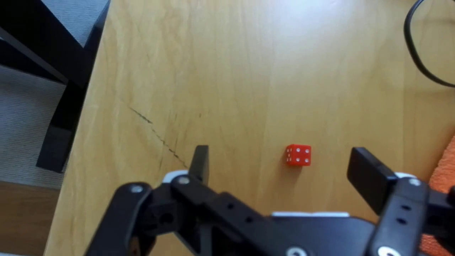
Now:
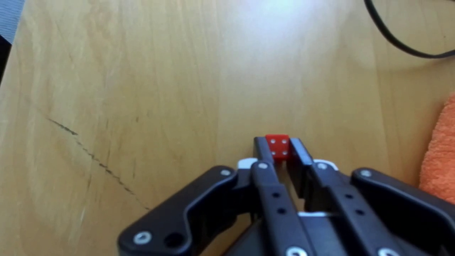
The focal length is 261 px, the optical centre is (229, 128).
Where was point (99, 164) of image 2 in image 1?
[169, 149]
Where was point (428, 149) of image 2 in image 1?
[437, 165]
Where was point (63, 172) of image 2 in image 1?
[140, 153]
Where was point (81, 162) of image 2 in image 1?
[155, 146]
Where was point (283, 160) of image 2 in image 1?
moved
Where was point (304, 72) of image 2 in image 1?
[341, 88]
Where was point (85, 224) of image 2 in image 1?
hidden
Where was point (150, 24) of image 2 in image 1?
[214, 33]
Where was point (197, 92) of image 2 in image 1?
[250, 97]
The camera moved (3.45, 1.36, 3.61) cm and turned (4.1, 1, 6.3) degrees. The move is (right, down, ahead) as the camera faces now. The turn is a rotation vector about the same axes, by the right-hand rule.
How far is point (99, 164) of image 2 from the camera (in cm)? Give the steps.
Same point in image 1: (169, 149)
Lens distortion: small
With the camera's turn undone = (169, 149) rotated by (-4.1, -1, -6.3) degrees = (167, 175)
Parallax in x = 167 − 99 = 68 px
Pixels from centre = 167 − 229 = -62 px
Depth = (focal length × move right − pixels from centre × move ahead) ÷ parallax = (261 × 3.45 − (-62) × 3.61) ÷ 68 = (900.45 − (-223.82)) ÷ 68 = 1124.27 ÷ 68 = 16.5 cm
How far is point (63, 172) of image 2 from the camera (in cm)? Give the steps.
Same point in image 1: (140, 153)
Lens distortion: small
With the camera's turn undone = (140, 153) rotated by (-4.1, -1, -6.3) degrees = (138, 182)
Parallax in x = 138 − 63 = 75 px
Pixels from centre = 138 − 229 = -91 px
Depth = (focal length × move right − pixels from centre × move ahead) ÷ parallax = (261 × 3.45 − (-91) × 3.61) ÷ 75 = (900.45 − (-328.51)) ÷ 75 = 1228.96 ÷ 75 = 16.4 cm
